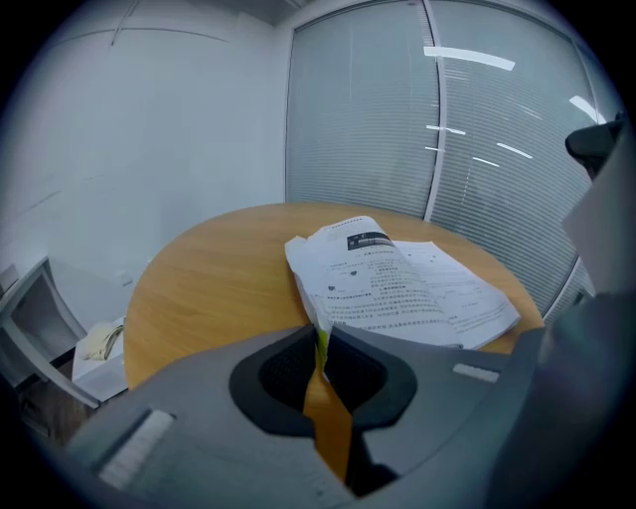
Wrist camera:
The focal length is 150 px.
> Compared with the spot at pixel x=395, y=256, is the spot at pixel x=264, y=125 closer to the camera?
no
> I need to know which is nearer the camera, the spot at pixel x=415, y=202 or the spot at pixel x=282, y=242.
the spot at pixel x=282, y=242
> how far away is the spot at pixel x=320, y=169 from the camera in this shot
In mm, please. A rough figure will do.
1003 mm
